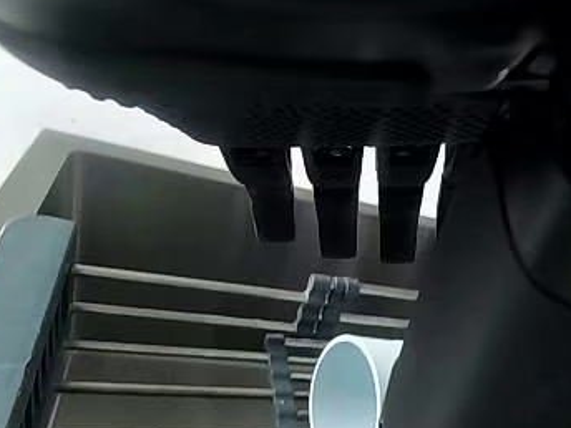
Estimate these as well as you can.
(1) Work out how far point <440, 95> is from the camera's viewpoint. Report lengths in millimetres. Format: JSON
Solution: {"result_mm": 62}
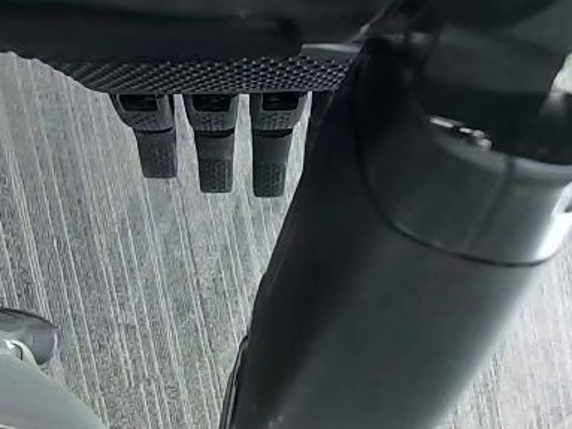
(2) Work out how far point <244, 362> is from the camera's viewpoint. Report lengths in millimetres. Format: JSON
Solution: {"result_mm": 94}
